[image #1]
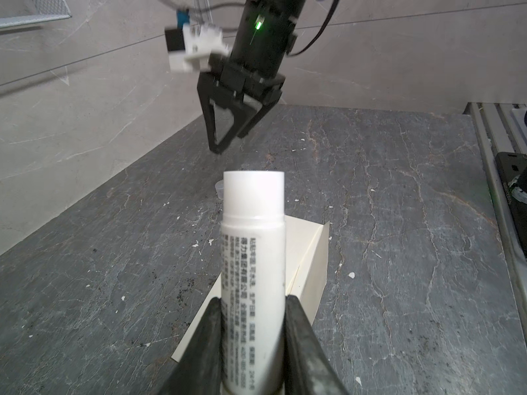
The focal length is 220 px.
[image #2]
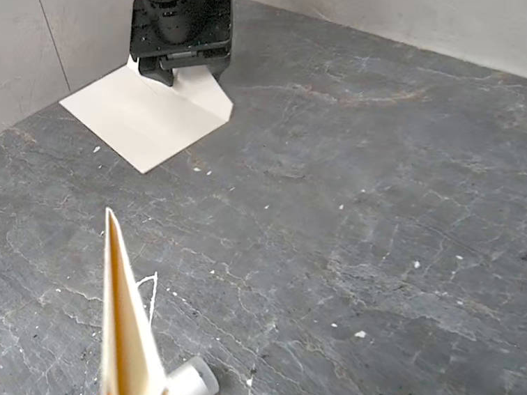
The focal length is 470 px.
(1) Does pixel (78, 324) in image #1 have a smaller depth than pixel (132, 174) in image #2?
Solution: yep
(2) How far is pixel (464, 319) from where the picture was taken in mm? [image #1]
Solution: 236 millimetres
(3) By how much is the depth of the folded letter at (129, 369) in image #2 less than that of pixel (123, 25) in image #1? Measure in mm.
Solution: 406 millimetres
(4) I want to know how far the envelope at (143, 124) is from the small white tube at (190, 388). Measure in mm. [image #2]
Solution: 333 millimetres
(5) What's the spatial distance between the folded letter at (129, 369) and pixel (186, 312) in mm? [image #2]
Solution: 265 millimetres
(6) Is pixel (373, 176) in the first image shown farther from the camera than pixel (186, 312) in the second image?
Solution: yep
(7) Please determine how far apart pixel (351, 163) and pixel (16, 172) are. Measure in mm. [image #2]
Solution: 352 millimetres
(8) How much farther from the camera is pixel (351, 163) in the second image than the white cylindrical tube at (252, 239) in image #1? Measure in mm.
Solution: 383 millimetres
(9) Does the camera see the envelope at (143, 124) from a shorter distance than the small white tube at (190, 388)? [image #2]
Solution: nope
